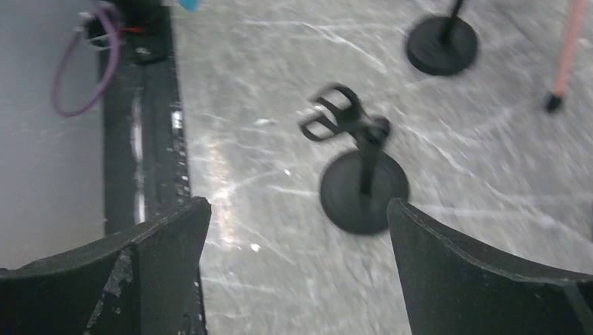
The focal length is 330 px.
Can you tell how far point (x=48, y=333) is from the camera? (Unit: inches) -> 2.5 inches
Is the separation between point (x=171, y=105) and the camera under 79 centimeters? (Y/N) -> Y
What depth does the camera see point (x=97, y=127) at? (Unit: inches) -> 19.8 inches
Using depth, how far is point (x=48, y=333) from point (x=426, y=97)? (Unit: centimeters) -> 48.8 centimeters
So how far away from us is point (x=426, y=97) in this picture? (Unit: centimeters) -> 47.1 centimeters
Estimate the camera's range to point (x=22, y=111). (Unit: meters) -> 0.530 meters
